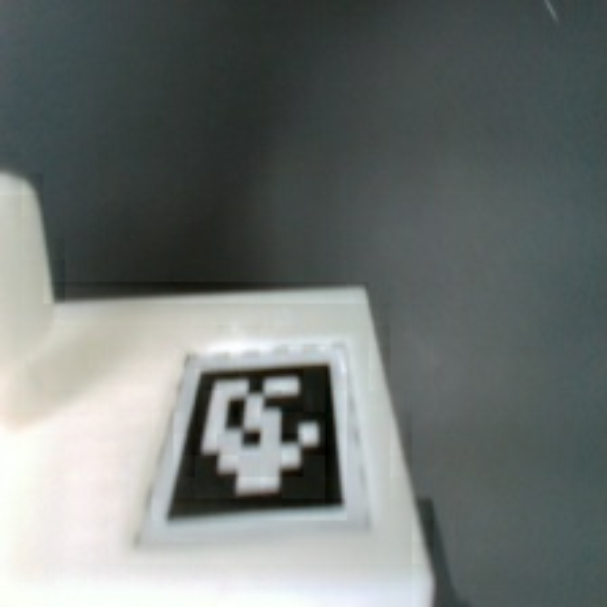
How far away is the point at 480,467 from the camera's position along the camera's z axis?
15.5cm

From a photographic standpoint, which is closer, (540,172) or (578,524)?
(540,172)

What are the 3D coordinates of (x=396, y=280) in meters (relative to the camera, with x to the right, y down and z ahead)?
(0.028, -0.003, 0.135)

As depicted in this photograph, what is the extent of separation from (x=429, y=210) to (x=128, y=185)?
8.7 cm

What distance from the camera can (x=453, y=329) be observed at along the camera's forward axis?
0.141 m

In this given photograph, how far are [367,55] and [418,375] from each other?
6.2 cm

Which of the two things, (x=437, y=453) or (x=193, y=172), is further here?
(x=437, y=453)

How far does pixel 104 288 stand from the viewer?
12.4 centimetres

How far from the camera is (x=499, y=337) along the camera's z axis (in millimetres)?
144

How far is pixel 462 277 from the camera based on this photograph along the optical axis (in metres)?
0.138

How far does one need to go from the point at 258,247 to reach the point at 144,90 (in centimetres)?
3.9

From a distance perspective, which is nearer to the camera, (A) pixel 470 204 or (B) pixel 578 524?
(A) pixel 470 204

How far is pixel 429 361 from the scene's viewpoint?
0.469 feet

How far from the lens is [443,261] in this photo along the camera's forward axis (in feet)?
0.444

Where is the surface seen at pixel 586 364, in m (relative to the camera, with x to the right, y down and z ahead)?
(0.098, 0.013, 0.151)

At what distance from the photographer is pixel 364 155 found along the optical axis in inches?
4.91

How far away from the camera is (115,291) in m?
0.124

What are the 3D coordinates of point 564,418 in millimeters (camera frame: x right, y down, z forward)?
(93, 24, 155)

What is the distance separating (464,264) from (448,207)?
1.3 centimetres
